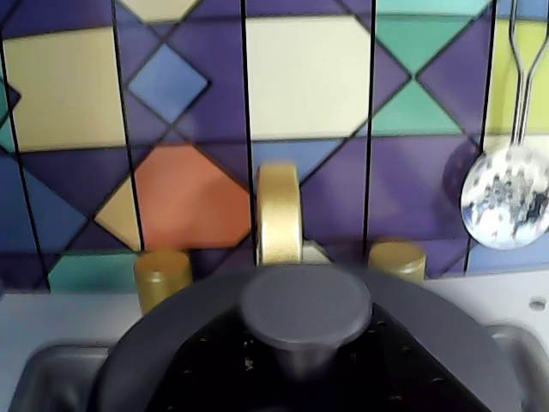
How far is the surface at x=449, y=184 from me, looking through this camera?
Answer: 11.2 in
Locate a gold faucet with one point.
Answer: x=280, y=214
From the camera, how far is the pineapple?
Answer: I can't spot any pineapple.
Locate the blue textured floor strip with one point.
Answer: No blue textured floor strip in view, so I can't say.
